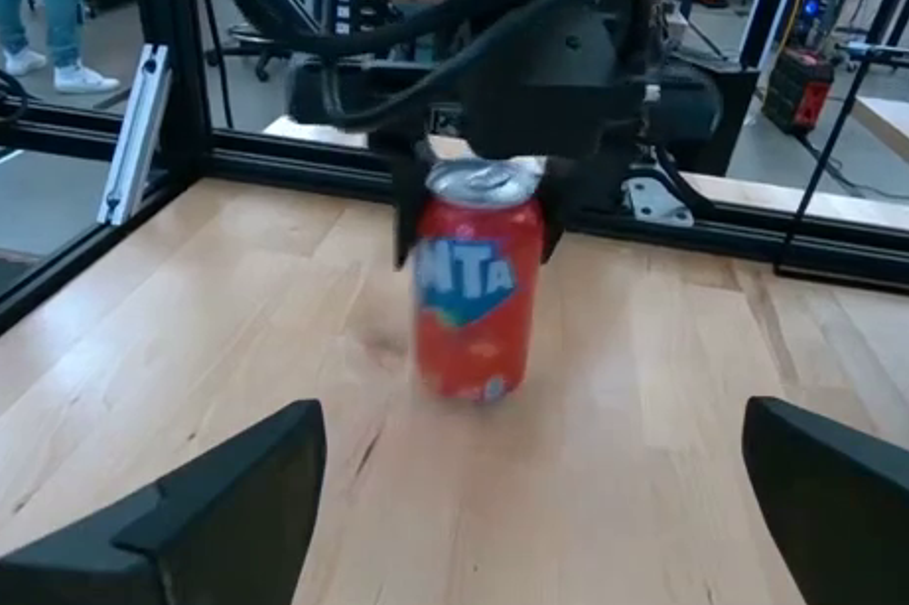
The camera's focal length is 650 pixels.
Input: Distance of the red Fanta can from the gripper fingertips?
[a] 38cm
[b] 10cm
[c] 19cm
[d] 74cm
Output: [c] 19cm
